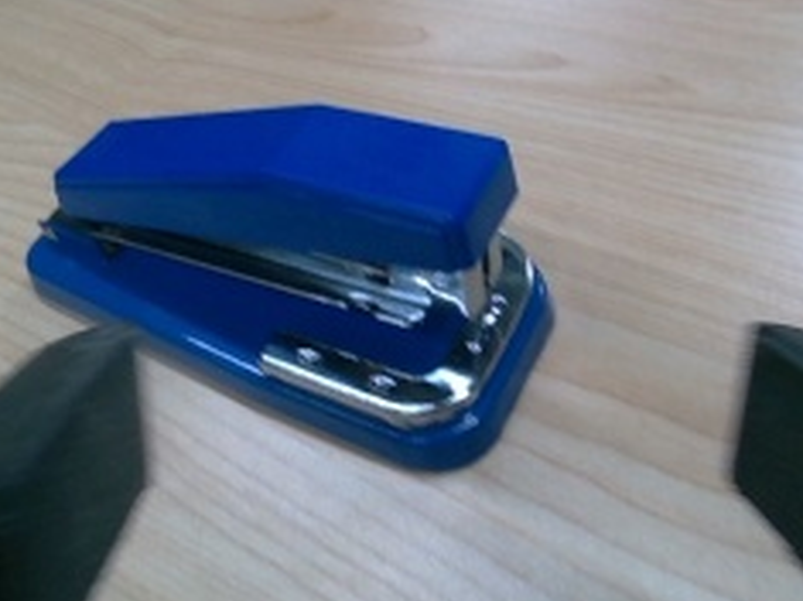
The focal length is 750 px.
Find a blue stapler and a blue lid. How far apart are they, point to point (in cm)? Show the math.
Blue stapler: pixel (278, 233), depth ≈ 14.5 cm
Blue lid: pixel (329, 179), depth ≈ 13.2 cm
Difference in the image plane ≈ 1.4 cm
Depth difference = 14.5 - 13.2 = 1.3 cm
Distance = √(difference in the image plane² + depth difference²) = √(1.4² + 1.3²) = 1.9 cm
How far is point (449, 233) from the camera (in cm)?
12.2
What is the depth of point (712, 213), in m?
0.188
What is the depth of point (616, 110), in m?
0.219
